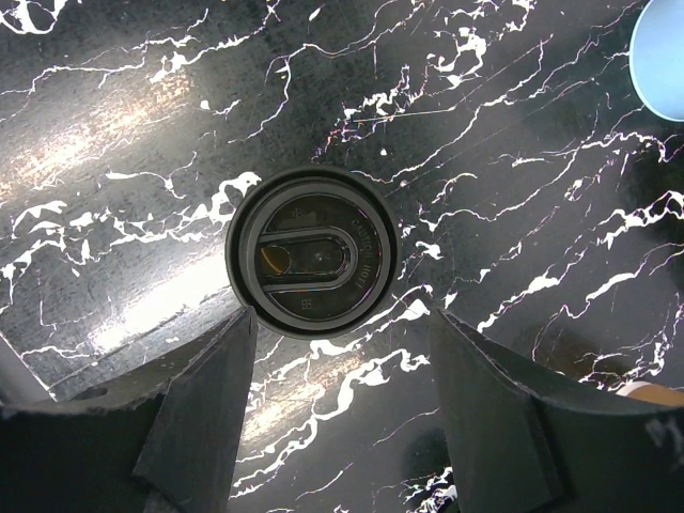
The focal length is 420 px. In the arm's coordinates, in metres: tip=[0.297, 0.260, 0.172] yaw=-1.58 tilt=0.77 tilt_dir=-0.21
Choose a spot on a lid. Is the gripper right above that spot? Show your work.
Lid: at (312, 245)
Spot straight below the gripper: (322, 288)
Error right in the image ≈ -0.004 m
Error up in the image ≈ 0.021 m
Image right, in the arm's axes = (cos(yaw), sin(yaw)) = (cos(-1.58), sin(-1.58)) = (-0.009, -1.000)
Image up, in the arm's axes = (-sin(yaw), cos(yaw)) = (1.000, -0.009)
Move = error right × image right + error up × image up = -0.004 × (-0.009, -1.000) + 0.021 × (1.000, -0.009) = (0.021, 0.004) m
New position = tip + move = (0.297, 0.260) + (0.021, 0.004) = (0.318, 0.264) m
Length of the move = √(0.021² + 0.004²) = 0.021 m
Lined up (within 0.02 m)? 0.021 ≥ 0.02, so no
